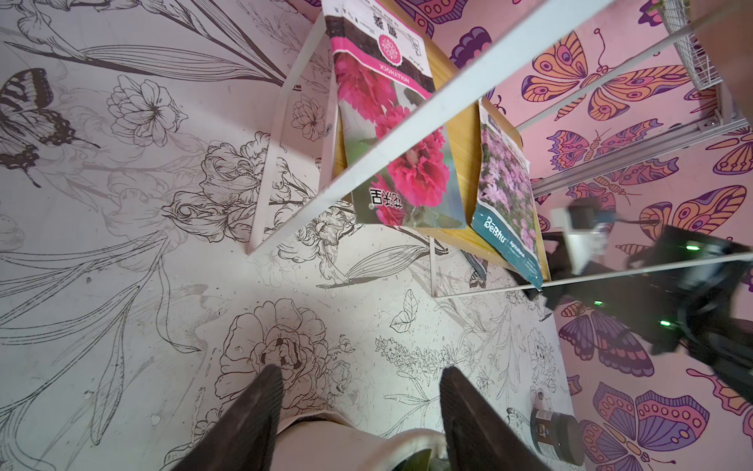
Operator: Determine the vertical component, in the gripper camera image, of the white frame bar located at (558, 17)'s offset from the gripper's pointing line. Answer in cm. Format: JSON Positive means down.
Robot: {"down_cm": -10}
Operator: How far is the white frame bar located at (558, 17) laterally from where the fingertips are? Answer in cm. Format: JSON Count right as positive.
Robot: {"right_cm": 5}
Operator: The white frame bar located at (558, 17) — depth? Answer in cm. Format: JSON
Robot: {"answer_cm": 6}
